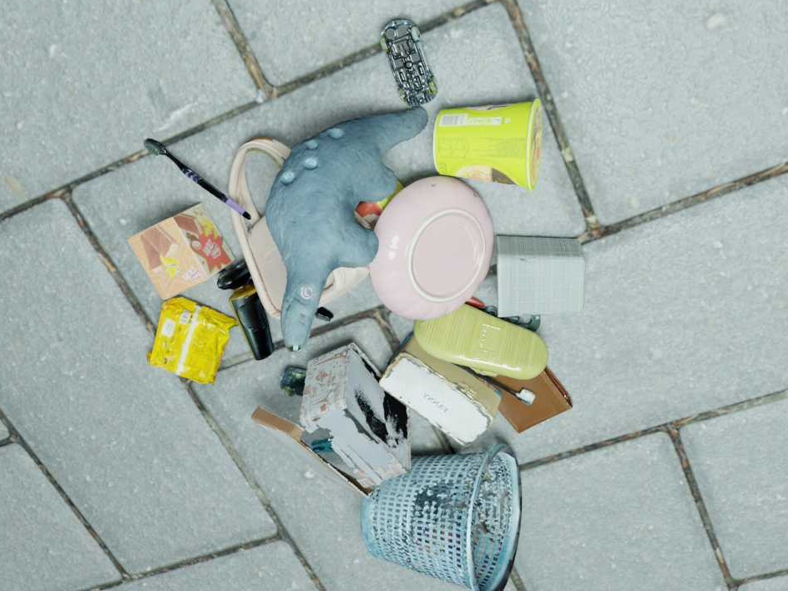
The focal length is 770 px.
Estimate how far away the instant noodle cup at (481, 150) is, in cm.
94.7
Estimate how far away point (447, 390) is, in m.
1.083
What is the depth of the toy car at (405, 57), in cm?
94.4
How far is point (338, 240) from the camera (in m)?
0.845
